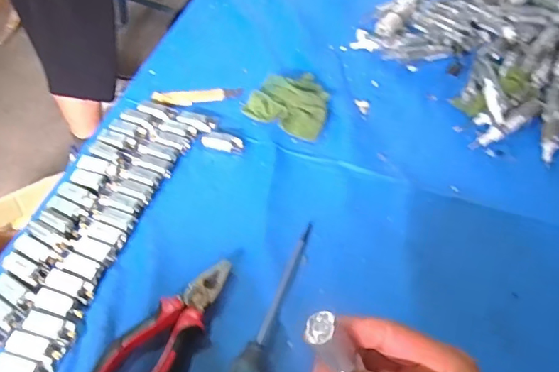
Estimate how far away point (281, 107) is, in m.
0.601
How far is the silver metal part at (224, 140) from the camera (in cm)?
59.2
